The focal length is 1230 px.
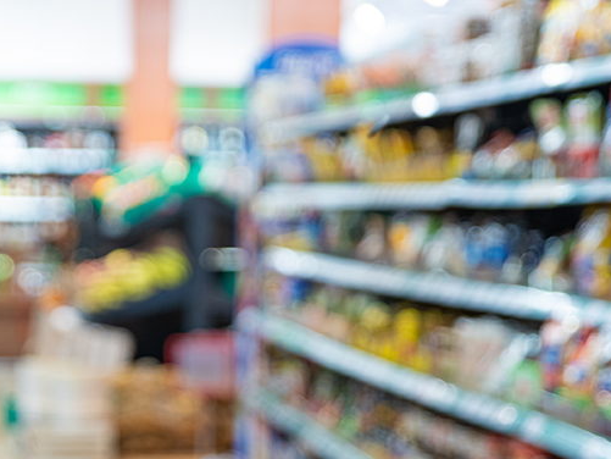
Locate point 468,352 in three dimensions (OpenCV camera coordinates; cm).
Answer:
(55, 41, 415)

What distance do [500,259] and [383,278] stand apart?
0.73 m

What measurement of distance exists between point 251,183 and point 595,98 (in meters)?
3.29

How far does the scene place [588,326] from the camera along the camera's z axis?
11.6 ft

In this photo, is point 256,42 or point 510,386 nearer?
point 510,386

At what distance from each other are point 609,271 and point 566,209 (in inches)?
31.5

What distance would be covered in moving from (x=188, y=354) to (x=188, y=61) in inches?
363

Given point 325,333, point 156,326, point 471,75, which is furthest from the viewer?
point 156,326

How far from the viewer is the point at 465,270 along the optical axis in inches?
168

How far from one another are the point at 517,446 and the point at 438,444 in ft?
2.00

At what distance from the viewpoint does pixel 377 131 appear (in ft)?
16.7

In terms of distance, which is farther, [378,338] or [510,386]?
[378,338]

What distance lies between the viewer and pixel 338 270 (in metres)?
5.34

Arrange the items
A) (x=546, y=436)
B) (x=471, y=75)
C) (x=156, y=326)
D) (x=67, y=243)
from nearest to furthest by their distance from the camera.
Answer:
1. (x=546, y=436)
2. (x=471, y=75)
3. (x=156, y=326)
4. (x=67, y=243)

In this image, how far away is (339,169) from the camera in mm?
5539

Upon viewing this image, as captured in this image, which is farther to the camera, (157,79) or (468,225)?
(157,79)

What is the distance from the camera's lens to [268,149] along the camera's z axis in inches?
254

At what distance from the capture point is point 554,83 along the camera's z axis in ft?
11.6

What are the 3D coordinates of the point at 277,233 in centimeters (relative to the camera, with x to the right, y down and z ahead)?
(-15, 2, 637)

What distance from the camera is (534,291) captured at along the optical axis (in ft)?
12.2

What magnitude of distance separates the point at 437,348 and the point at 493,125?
0.85m

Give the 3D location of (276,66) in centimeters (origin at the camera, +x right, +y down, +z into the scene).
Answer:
(-16, -86, 650)

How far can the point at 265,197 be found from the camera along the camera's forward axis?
643 cm
